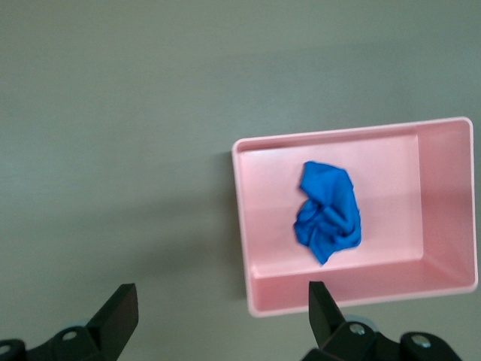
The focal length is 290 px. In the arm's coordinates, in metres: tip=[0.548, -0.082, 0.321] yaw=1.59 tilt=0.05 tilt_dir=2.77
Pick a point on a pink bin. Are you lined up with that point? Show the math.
Pink bin: pixel (243, 226)
Spot straight below the gripper: (230, 204)
Error right in the picture: about 0.018 m
Error up in the picture: about -0.017 m
Picture right, in the arm's axes = (cos(yaw), sin(yaw)) = (cos(1.59), sin(1.59)) = (-0.019, 1.000)
Picture up, in the arm's axes = (-sin(yaw), cos(yaw)) = (-1.000, -0.019)
Move = error right * picture right + error up * picture up = 0.018 * (-0.019, 1.000) + (-0.017) * (-1.000, -0.019) = (0.017, 0.018) m
Target = tip + move = (0.548, -0.082) + (0.017, 0.018) = (0.565, -0.064) m
Length of the move = sqrt(0.017^2 + 0.018^2) = 0.025 m
Lined up (within 0.02 m)? 0.025 >= 0.02, so no
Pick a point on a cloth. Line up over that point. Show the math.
Cloth: pixel (328, 213)
Spot straight below the gripper: (230, 204)
Error right in the picture: about 0.148 m
Error up in the picture: about -0.009 m
Picture right, in the arm's axes = (cos(yaw), sin(yaw)) = (cos(1.59), sin(1.59)) = (-0.019, 1.000)
Picture up, in the arm's axes = (-sin(yaw), cos(yaw)) = (-1.000, -0.019)
Move = error right * picture right + error up * picture up = 0.148 * (-0.019, 1.000) + (-0.009) * (-1.000, -0.019) = (0.006, 0.148) m
Target = tip + move = (0.548, -0.082) + (0.006, 0.148) = (0.554, 0.066) m
Length of the move = sqrt(0.006^2 + 0.148^2) = 0.148 m
Lined up before moving (within 0.02 m)? 0.148 >= 0.02, so no
